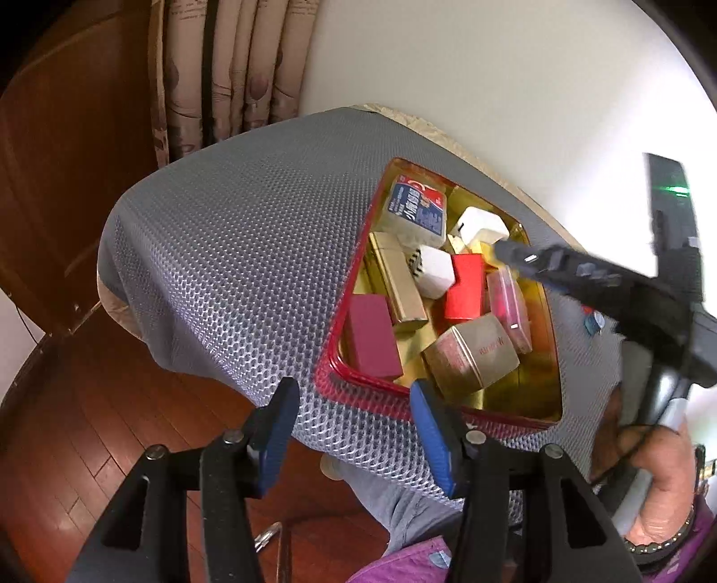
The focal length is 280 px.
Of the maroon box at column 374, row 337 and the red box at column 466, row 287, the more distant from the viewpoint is the red box.
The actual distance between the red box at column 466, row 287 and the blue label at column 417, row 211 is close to 0.087 m.
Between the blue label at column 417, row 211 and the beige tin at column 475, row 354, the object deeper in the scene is the blue label.
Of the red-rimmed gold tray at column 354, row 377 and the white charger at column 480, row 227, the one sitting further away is the white charger.
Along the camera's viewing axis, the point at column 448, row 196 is 0.293 m out.
